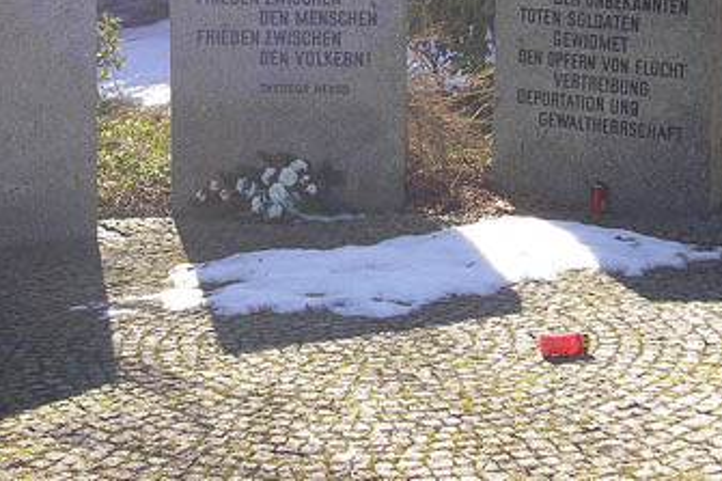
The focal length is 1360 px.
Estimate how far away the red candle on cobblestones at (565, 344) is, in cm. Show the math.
Endpoints: (538, 346), (587, 343)
Actual size ≈ 16.9 cm
Size in pixels = sqrt((587 - 538)^2 + (346 - 343)^2) = 49 px
Depth = focal length * actual size / size in pixels = 1360 * 16.9 / 49 = 469.1 cm
